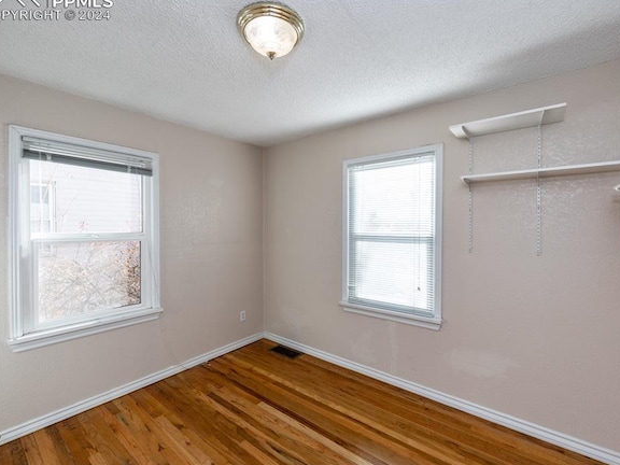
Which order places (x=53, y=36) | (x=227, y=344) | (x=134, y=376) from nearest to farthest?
(x=53, y=36) → (x=134, y=376) → (x=227, y=344)

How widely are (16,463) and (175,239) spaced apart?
1.74 metres

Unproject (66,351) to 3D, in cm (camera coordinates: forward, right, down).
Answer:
(225, -181, 88)

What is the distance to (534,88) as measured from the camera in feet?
6.16

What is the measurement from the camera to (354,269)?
2.87 m

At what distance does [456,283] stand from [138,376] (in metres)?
2.82

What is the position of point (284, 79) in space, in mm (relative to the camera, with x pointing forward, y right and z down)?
(1941, -165, -1034)

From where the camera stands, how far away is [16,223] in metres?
2.01

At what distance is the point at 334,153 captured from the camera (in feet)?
9.71

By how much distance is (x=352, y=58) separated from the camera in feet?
5.56

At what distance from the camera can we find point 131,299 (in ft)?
8.77

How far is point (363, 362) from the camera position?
2769mm

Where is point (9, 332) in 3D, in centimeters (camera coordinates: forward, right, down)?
(202, -199, 66)

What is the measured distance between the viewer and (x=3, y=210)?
197 centimetres

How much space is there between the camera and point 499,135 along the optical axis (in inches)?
79.1

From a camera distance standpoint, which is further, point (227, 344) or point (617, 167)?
point (227, 344)

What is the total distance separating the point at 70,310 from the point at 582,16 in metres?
3.68

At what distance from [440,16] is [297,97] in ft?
3.69

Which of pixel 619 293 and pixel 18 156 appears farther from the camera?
pixel 18 156

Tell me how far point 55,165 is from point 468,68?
2.96 meters

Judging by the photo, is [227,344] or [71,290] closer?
[71,290]

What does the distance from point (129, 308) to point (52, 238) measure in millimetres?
817

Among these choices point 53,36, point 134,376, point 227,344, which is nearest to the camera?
point 53,36
